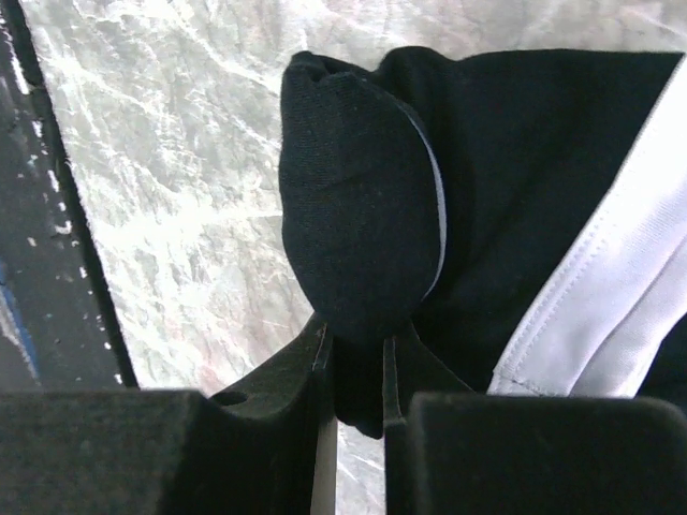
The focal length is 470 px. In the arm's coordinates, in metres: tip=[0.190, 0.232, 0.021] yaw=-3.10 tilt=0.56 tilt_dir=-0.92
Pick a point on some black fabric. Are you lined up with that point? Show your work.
Black fabric: pixel (530, 117)
Where the gripper would land: (381, 291)
Error right in the image ≈ 0.044 m
Error up in the image ≈ 0.062 m
Image right, in the arm's axes = (cos(yaw), sin(yaw)) = (cos(-3.10), sin(-3.10)) = (-0.999, -0.042)
Image up, in the arm's axes = (-sin(yaw), cos(yaw)) = (0.042, -0.999)
Move = error right × image right + error up × image up = 0.044 × (-0.999, -0.042) + 0.062 × (0.042, -0.999) = (-0.041, -0.064) m
Goal = tip + move = (0.190, 0.232) + (-0.041, -0.064) = (0.149, 0.168) m
Length of the move = √((-0.041)² + (-0.064)²) = 0.076 m
Lined up (within 0.02 m)? 0.076 ≥ 0.02, so no
